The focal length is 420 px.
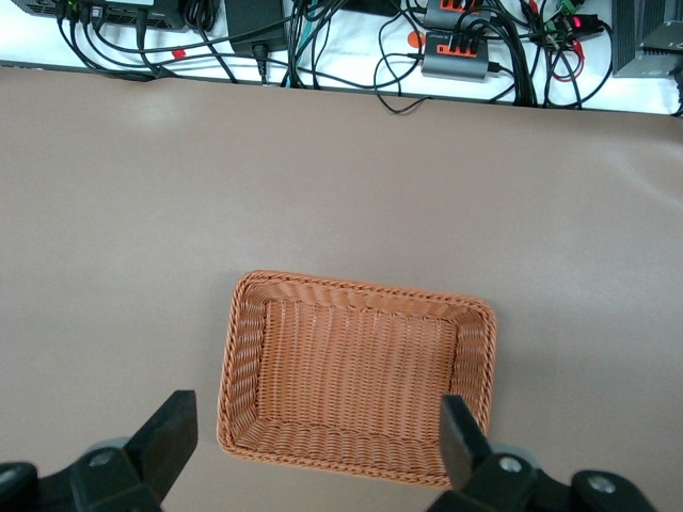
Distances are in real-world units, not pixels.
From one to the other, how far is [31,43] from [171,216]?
0.348 meters

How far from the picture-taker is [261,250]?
0.606 metres

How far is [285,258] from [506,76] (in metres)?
0.428

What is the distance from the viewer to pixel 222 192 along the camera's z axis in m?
0.612

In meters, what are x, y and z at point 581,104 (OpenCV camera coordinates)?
(0.352, -0.233, 0.611)

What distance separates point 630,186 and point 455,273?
288 millimetres

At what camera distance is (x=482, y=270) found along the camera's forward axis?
1.954 feet

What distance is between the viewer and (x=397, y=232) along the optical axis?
60.3 cm

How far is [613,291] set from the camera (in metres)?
0.590

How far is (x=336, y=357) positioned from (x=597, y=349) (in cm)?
37.2

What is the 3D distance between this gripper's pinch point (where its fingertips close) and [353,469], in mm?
414

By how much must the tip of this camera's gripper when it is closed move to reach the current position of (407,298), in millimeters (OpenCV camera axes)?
(91, -14, 372)

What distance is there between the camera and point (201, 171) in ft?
2.018

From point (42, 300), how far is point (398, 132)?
58.5 cm

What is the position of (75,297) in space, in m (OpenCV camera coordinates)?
(-0.400, 0.054, 0.609)

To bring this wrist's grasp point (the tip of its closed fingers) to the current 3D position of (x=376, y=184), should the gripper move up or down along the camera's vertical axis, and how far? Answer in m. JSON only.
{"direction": "up", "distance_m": 0.175}

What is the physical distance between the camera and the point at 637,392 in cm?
58.1

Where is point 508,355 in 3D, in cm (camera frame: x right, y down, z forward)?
(23.3, 13.6, 58.8)

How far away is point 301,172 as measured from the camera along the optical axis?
612mm

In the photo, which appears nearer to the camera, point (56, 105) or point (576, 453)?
point (576, 453)

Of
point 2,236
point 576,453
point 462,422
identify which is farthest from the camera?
point 2,236

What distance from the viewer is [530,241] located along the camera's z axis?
23.49 inches

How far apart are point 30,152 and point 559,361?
84.3 centimetres

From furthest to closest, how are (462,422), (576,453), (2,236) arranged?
1. (2,236)
2. (576,453)
3. (462,422)

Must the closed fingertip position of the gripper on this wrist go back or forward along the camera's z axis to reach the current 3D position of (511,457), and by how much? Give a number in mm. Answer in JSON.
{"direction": "back", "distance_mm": 59}

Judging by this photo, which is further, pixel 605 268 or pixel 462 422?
pixel 605 268
